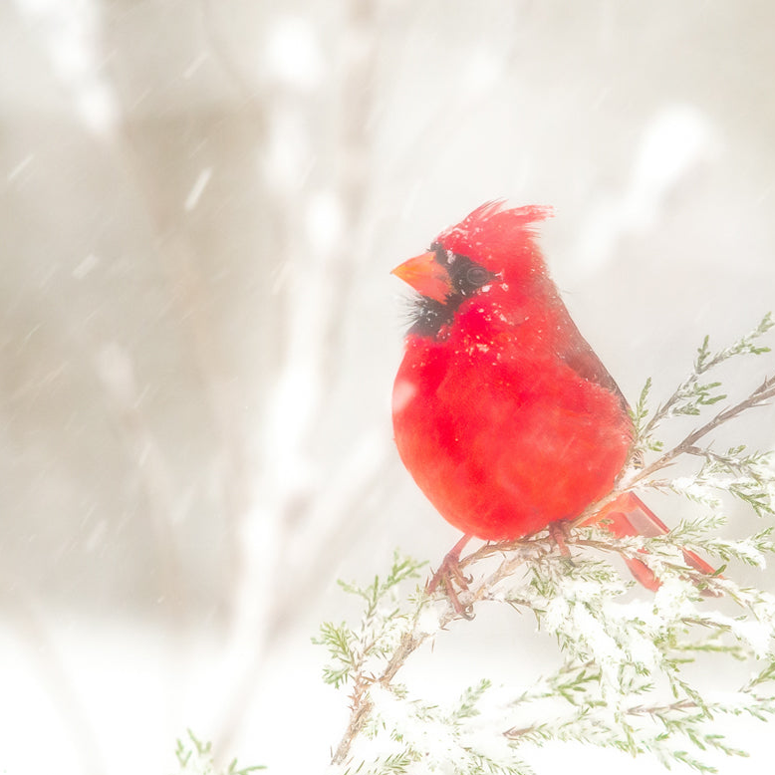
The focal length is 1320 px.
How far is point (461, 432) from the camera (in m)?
0.451
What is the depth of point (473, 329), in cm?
46.8
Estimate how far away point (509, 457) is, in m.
0.445
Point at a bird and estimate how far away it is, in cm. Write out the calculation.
Pixel: (508, 397)
Endpoints: (451, 227), (565, 553)
Size in pixels = sqrt((565 - 451)**2 + (553 - 227)**2) = 345 px
Actual size ~ 12.0 cm
Depth = focal length * actual size / size in pixels = 1320 * 12.0 / 345 = 45.9 cm
